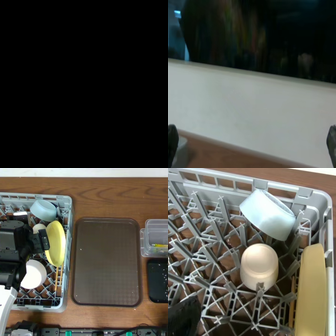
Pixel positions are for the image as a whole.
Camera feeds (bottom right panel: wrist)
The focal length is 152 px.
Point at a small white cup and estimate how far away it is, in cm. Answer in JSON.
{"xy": [258, 267], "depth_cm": 22.8}
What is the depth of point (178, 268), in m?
0.314
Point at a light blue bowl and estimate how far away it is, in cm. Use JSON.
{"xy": [268, 207], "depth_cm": 25.4}
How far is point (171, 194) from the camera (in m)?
0.296
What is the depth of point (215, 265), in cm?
31.6
